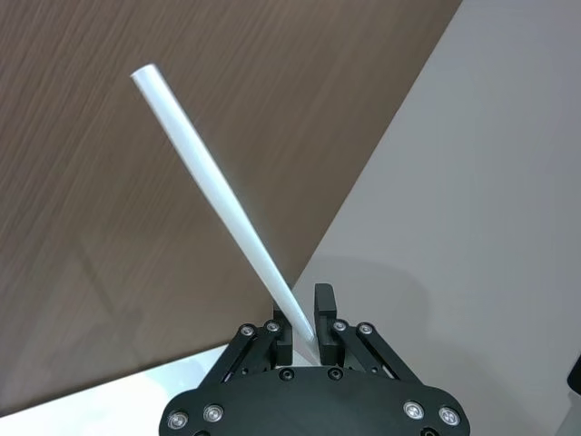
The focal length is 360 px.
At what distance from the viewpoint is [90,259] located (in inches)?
11.88

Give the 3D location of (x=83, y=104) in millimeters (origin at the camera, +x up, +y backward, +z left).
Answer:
(76, -233, 136)

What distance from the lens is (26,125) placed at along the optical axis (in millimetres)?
213

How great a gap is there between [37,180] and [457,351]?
0.67 metres

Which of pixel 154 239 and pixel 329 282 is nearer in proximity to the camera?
pixel 154 239

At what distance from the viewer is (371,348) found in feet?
0.49

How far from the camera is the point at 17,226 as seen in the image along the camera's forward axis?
239 millimetres

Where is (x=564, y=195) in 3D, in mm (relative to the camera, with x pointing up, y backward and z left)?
(40, -583, -453)

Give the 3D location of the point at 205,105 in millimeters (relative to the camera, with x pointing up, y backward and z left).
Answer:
(101, -316, 75)

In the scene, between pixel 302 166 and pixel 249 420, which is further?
pixel 302 166

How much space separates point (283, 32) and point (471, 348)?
592 mm

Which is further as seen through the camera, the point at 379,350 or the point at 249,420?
the point at 379,350

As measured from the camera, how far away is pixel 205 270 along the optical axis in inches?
17.93

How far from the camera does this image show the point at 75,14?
0.667ft

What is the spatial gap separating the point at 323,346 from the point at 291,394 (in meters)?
0.03

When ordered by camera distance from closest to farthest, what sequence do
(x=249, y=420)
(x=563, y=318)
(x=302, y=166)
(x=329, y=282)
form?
(x=249, y=420)
(x=302, y=166)
(x=563, y=318)
(x=329, y=282)

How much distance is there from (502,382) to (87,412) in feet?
2.04

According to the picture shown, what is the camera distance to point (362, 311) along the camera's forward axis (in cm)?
70.9

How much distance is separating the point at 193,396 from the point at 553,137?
0.70 meters

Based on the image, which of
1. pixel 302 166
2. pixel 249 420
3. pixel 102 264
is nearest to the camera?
pixel 249 420

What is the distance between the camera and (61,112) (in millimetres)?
224

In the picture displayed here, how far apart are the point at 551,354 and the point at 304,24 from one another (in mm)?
623

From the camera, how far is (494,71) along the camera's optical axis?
64.6 centimetres
